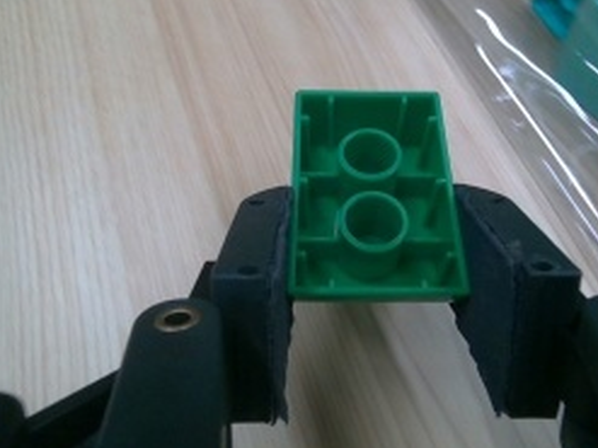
Prompt: Is the green brick at x=376, y=250's width bigger than 0.59 inches? Reply YES or NO.
Response: YES

